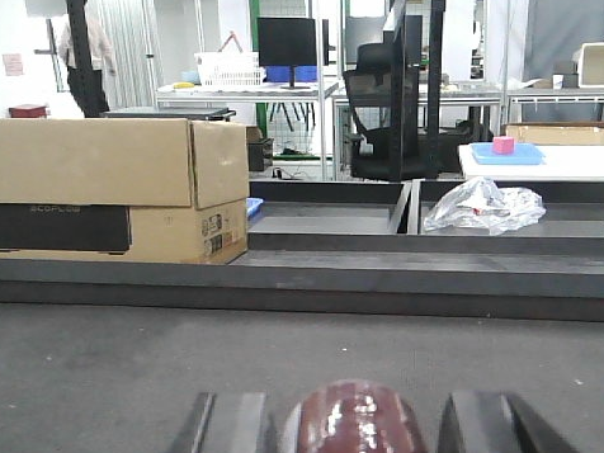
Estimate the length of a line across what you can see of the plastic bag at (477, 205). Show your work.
Actual span ~ 27.1 cm
Edge pixels: (438, 202), (544, 210)
Apparent span = sqrt((544 - 438)**2 + (210 - 202)**2) = 106 px
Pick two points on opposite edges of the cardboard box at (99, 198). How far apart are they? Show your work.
Actual span ~ 21.6 cm
Edge pixels: (99, 119), (99, 259)
Apparent span = 259 - 119 = 140 px
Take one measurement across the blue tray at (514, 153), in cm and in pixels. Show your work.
Actual span ~ 23.2 cm
Edge pixels: (473, 153), (542, 153)
Apparent span = 542 - 473 = 69 px
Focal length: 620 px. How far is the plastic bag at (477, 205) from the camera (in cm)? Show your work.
Distance from the camera = focal length * actual span / apparent span = 620 * 27.1 / 106 = 158.5 cm
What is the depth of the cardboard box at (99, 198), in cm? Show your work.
Distance from the camera = focal length * actual span / apparent span = 620 * 21.6 / 140 = 95.7 cm
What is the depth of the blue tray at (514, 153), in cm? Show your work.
Distance from the camera = focal length * actual span / apparent span = 620 * 23.2 / 69 = 208.5 cm
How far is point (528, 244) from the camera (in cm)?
113.5
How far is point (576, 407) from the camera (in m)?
0.724
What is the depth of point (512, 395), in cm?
31.4
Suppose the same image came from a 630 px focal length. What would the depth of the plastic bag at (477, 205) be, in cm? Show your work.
Distance from the camera = focal length * actual span / apparent span = 630 * 27.1 / 106 = 161.1 cm
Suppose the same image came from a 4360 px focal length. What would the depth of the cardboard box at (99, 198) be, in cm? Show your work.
Distance from the camera = focal length * actual span / apparent span = 4360 * 21.6 / 140 = 672.7 cm
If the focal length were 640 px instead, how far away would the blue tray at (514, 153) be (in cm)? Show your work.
Distance from the camera = focal length * actual span / apparent span = 640 * 23.2 / 69 = 215.2 cm
